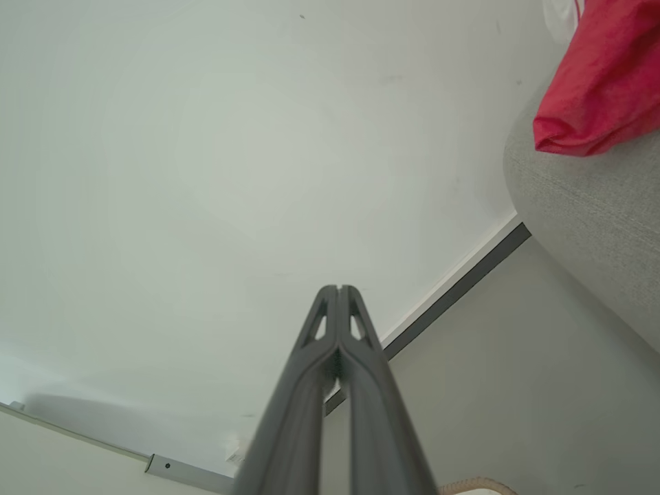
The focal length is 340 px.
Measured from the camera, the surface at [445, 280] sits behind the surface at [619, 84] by 20.8 inches.
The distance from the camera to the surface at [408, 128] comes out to 22.0 inches.
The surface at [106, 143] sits 21.8 inches from the camera.
